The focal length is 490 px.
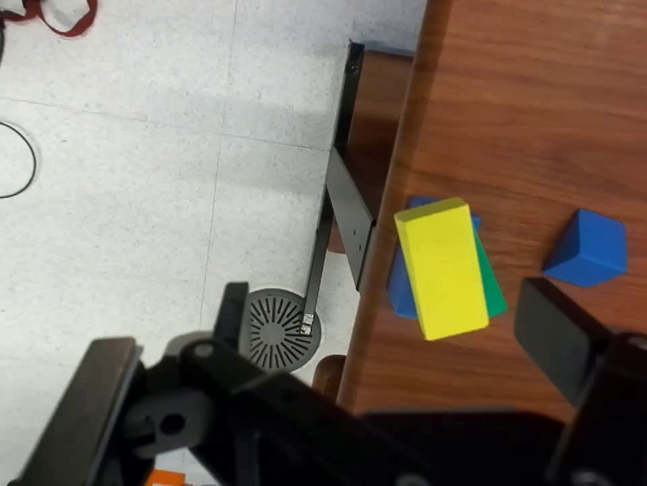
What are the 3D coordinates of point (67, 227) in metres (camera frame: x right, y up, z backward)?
(-0.540, 0.032, -1.022)

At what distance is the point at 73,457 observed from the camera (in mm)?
80

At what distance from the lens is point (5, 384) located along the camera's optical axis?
1.14 meters

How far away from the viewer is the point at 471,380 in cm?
30.2

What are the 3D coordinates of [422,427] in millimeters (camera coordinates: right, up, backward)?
(18, -34, -92)

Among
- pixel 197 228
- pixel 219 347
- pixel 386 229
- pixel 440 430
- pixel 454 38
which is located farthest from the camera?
pixel 197 228

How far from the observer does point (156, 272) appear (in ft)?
3.48

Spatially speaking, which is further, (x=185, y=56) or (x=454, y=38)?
(x=185, y=56)

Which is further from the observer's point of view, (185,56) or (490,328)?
(185,56)

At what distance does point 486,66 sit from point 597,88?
0.06 meters

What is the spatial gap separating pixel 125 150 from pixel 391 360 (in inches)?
33.44

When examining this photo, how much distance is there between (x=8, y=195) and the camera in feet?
3.27

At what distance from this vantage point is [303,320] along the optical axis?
1.10 m

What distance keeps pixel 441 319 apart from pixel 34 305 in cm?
110.8

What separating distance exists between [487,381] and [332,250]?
750 mm

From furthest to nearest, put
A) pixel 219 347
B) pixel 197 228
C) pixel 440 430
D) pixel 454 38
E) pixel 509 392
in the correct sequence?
1. pixel 197 228
2. pixel 509 392
3. pixel 454 38
4. pixel 219 347
5. pixel 440 430

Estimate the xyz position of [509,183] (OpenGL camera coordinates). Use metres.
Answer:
(0.098, 0.031, -0.265)

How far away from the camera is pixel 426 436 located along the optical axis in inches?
3.54

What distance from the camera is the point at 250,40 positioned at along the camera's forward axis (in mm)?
921

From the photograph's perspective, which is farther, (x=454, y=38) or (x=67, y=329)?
(x=67, y=329)

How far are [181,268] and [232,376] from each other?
100.0 centimetres

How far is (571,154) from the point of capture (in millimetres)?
261

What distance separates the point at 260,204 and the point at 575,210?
0.80 metres
